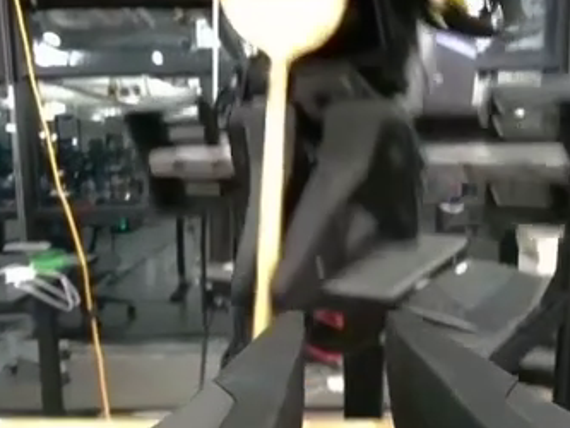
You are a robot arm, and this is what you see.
far object pixel (409, 178) vs pixel (24, 209)	Pixel (24, 209)
nearer item, pixel (440, 264) vs pixel (379, 293)	Pixel (379, 293)
range to pixel (115, 45)	3525 mm
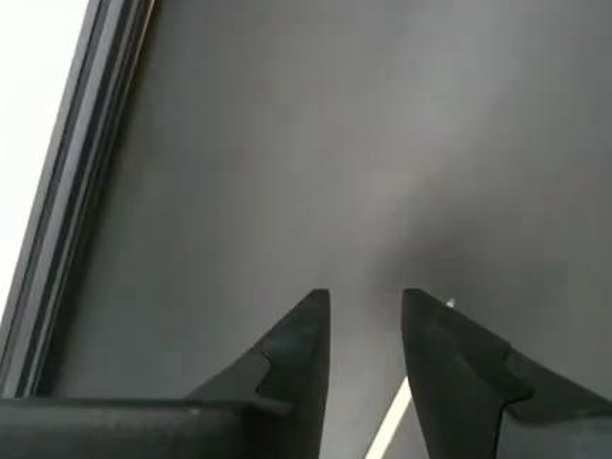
far object pixel (387, 193) vs pixel (437, 340)	Pixel (387, 193)
nearer item, pixel (250, 57) vs pixel (553, 387)	Pixel (553, 387)
range to pixel (85, 234)	259 mm
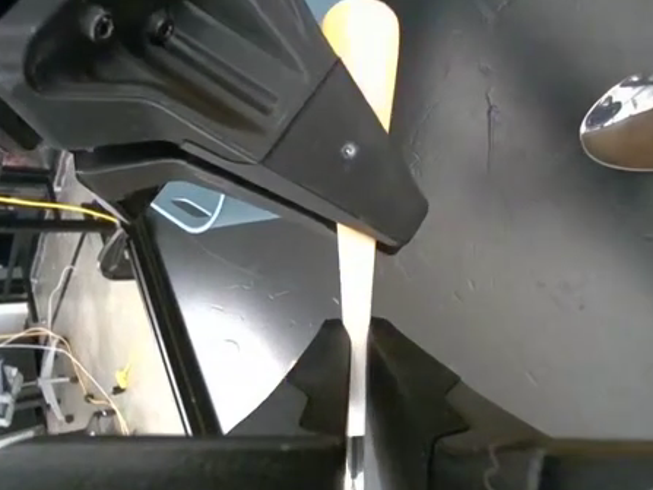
far object pixel (306, 455) vs pixel (275, 290)	Pixel (275, 290)
nearer item, pixel (437, 449) vs pixel (528, 334)	Pixel (437, 449)
range to pixel (431, 401)	67 mm
